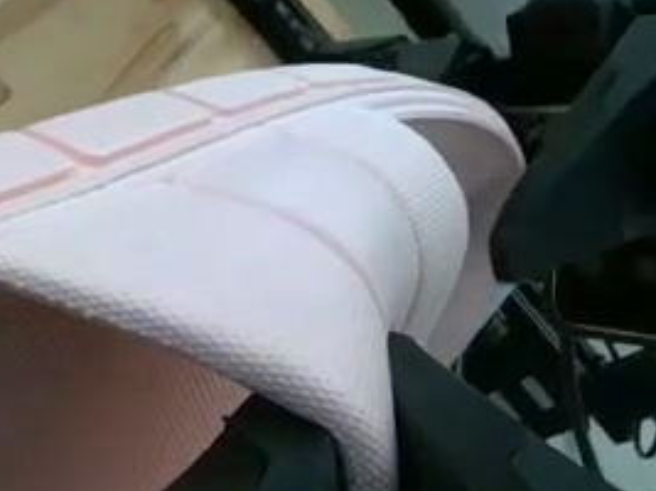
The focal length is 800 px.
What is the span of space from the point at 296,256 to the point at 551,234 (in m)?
0.09

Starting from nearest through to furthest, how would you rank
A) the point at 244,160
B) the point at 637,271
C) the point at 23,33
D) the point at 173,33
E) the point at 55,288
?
1. the point at 55,288
2. the point at 244,160
3. the point at 637,271
4. the point at 23,33
5. the point at 173,33

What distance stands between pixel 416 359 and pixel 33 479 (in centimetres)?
7.1

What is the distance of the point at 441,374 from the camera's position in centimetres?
9.1

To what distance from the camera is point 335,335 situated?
0.09m

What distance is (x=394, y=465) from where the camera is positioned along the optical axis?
79 millimetres

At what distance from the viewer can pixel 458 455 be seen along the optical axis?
0.07 m

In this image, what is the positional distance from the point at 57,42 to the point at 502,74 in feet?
1.19

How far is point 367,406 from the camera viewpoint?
7.9 cm

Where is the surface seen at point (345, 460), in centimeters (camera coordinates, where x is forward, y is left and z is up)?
(7.5, -0.1, -2.0)

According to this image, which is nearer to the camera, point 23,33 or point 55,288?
point 55,288

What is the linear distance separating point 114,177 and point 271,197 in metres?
0.02

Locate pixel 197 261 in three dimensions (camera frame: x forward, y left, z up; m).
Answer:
(0.092, 0.015, -0.002)

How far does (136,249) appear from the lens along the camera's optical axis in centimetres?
9.3

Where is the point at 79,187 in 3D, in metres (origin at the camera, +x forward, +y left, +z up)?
(0.108, 0.035, 0.008)

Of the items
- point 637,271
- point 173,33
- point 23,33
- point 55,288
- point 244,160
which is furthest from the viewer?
point 173,33

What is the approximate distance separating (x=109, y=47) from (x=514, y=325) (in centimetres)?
48.5

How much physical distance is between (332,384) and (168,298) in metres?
0.02

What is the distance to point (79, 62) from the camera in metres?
0.53

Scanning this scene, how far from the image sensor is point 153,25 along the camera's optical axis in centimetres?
63.0

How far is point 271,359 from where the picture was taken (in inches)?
3.11

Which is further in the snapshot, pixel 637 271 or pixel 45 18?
pixel 45 18

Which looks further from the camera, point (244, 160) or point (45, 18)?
point (45, 18)
